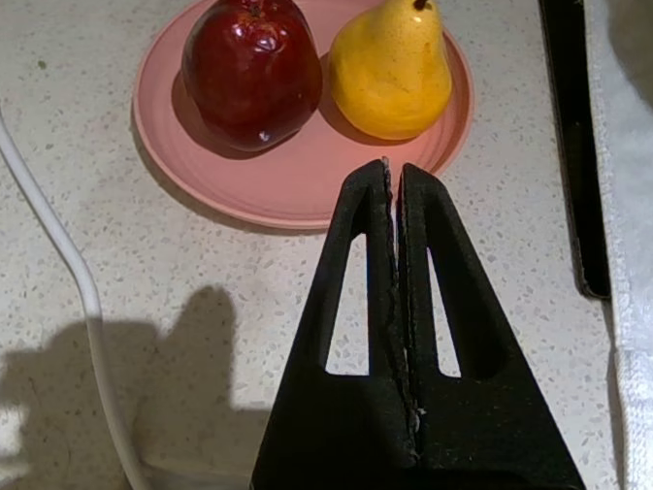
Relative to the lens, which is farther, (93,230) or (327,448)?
(93,230)

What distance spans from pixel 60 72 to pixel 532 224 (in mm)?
291

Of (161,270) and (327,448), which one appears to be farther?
(161,270)

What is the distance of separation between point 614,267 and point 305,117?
0.179m

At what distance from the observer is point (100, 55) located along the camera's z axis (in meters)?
0.384

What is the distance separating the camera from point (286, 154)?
351 mm

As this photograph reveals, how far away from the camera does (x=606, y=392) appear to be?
0.971ft

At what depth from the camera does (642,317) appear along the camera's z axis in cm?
31.0

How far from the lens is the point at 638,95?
0.376m

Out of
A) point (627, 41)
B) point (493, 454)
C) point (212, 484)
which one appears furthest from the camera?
point (627, 41)

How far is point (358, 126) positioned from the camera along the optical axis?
1.155ft

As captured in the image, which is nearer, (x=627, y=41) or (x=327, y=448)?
(x=327, y=448)

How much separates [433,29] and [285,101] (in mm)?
82

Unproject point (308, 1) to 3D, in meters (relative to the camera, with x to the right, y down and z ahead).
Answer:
(-0.012, -0.162, 0.409)

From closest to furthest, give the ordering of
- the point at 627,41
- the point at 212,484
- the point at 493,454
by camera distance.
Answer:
the point at 493,454 < the point at 212,484 < the point at 627,41

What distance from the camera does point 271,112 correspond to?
319mm

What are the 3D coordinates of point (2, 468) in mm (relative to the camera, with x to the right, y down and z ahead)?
(-137, 94, 270)

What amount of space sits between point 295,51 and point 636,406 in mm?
233

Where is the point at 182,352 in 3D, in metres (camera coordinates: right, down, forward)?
(-0.067, 0.050, 0.296)

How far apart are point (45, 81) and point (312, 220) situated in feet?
0.628

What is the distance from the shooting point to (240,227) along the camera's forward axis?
330 mm

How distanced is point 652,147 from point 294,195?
0.208 m

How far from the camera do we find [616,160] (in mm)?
353
